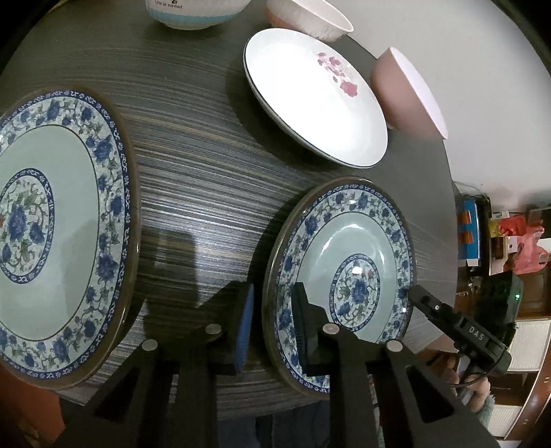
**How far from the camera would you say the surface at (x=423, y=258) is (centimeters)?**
26.8

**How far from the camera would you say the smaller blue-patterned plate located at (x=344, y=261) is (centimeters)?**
17.2

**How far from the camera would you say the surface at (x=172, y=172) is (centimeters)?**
11.8

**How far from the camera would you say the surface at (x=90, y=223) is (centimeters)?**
8.6

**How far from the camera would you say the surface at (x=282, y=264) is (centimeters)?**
12.7

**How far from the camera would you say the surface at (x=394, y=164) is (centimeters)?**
24.6

